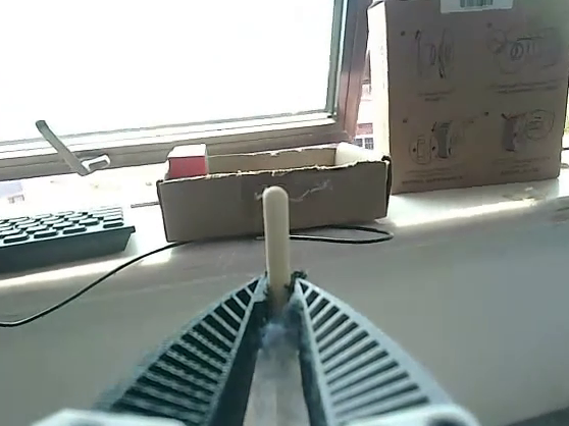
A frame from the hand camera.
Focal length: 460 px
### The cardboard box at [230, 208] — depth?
355 mm

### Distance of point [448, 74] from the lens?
446 mm

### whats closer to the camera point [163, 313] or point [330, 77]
Point [163, 313]

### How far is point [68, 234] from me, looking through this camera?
334 mm

